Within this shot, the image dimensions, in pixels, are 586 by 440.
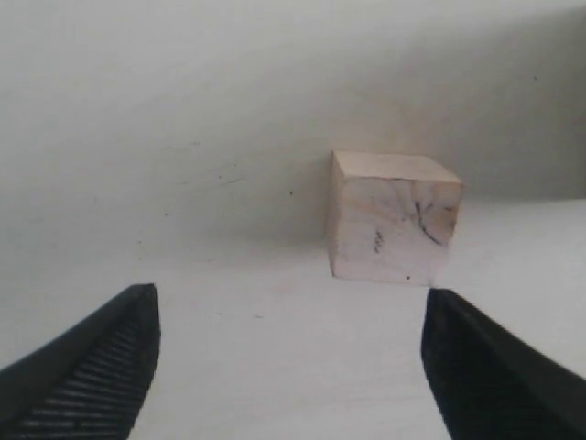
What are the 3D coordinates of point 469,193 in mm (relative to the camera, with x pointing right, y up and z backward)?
(75, 2, -192)

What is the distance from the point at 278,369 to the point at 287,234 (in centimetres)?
7.1

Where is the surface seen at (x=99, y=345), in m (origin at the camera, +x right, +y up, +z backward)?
(-0.036, -0.027, -0.086)

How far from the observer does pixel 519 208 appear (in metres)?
0.194

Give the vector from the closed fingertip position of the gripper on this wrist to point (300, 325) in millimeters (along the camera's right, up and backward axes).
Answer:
(3, -27, -92)

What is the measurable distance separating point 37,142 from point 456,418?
177 mm

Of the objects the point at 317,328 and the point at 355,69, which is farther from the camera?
the point at 317,328

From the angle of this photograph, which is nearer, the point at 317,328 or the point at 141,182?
the point at 141,182

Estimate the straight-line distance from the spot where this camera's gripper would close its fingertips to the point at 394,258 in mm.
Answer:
53

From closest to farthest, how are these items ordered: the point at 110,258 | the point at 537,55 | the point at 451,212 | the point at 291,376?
the point at 451,212 → the point at 537,55 → the point at 110,258 → the point at 291,376

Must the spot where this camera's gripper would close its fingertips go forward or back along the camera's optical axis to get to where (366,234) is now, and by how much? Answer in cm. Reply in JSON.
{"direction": "forward", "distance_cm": 3.6}

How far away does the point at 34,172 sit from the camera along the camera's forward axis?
0.188 meters

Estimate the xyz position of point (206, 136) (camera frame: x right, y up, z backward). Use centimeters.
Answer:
(-3.4, 2.6, -18.3)

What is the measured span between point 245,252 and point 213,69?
78 mm

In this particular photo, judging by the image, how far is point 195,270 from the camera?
202mm

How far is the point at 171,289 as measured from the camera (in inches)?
8.07

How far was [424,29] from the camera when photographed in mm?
171

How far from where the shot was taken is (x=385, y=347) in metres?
0.215

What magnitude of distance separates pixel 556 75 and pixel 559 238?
70 millimetres

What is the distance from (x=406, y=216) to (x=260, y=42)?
0.085 m

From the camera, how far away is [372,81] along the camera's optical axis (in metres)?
0.177

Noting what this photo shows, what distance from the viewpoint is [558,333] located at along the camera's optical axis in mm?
214

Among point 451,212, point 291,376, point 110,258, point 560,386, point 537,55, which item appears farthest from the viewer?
point 291,376

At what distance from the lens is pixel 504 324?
0.212 m

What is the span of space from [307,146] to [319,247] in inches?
1.81

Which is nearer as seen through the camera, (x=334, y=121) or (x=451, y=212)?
(x=451, y=212)

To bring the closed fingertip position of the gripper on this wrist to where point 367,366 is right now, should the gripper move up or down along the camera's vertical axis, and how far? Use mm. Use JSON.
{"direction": "down", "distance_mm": 48}
